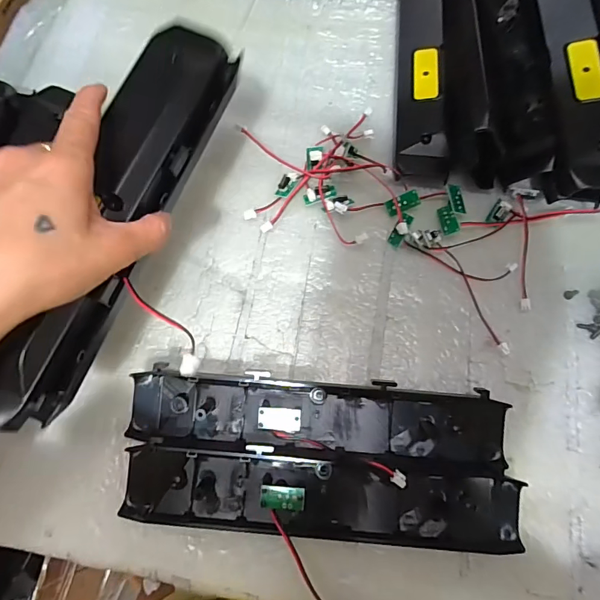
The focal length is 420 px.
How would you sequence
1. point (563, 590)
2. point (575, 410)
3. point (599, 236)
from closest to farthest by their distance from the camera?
point (563, 590), point (575, 410), point (599, 236)

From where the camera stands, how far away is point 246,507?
30.4cm

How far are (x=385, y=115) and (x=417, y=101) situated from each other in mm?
34

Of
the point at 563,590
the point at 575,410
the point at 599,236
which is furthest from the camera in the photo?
the point at 599,236

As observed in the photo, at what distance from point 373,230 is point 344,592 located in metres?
0.273

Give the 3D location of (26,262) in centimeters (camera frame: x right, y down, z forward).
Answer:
(-12.7, -1.7, 19.6)

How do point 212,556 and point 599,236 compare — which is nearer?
point 212,556

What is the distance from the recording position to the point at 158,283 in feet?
1.161

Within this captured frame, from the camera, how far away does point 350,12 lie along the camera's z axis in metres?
0.434

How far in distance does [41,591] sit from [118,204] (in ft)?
2.111

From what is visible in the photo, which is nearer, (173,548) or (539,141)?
(173,548)

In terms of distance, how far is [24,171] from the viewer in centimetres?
20.8

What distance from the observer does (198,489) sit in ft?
1.009

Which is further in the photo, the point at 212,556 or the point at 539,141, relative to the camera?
the point at 539,141

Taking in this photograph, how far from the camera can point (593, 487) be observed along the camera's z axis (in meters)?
0.304

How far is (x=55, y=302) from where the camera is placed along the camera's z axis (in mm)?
212

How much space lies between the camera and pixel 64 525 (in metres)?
0.307

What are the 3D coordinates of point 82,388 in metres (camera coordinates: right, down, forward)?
(-0.168, 0.068, 0.329)

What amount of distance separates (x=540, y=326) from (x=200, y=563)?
0.312 meters

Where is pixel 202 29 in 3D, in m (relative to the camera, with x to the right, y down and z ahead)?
(-0.068, -0.189, 0.287)

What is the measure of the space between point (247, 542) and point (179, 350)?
14.9cm

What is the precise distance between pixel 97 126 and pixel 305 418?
238mm

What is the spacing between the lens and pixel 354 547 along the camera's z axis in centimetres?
29.8
